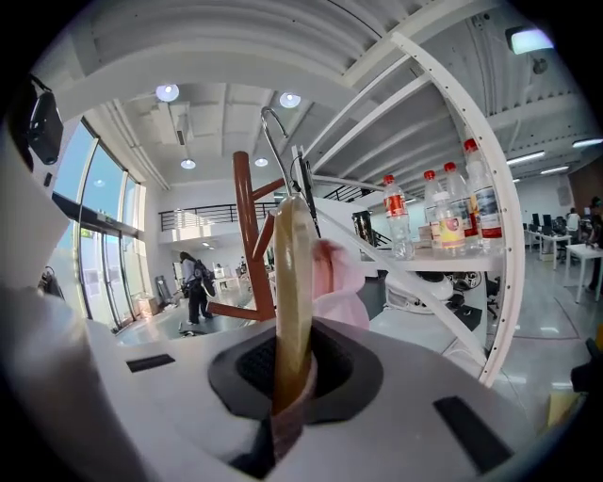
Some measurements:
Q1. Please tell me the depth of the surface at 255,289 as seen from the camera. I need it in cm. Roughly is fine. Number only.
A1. 23

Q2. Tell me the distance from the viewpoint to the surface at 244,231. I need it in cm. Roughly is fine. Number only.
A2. 24

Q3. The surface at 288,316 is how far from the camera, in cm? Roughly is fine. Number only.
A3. 8

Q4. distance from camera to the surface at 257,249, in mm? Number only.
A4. 216

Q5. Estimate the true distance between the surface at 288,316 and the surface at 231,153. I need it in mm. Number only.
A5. 6762

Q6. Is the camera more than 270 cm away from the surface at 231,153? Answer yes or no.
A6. Yes

